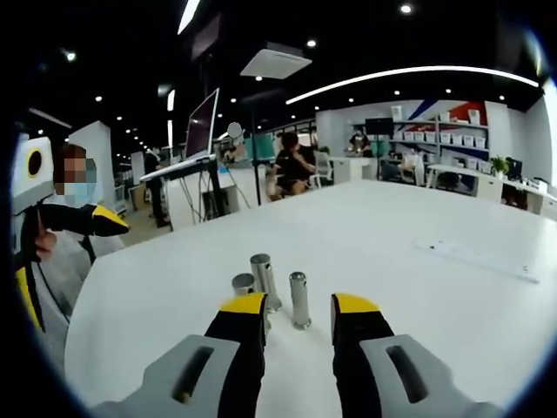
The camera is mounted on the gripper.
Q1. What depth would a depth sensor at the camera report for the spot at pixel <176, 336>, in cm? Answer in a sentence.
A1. Measured from the camera, the spot at pixel <176, 336> is 12.8 cm away.

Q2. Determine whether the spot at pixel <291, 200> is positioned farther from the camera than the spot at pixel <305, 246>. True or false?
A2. true

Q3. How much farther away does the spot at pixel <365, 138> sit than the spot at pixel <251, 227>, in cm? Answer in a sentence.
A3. Taking the spot at pixel <251, 227> as the reference, the spot at pixel <365, 138> is farther away by 367.7 cm.

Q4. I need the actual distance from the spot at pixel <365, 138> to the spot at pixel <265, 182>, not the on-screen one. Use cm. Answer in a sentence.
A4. Measured in 3D, the distance from the spot at pixel <365, 138> to the spot at pixel <265, 182> is 323.7 cm.

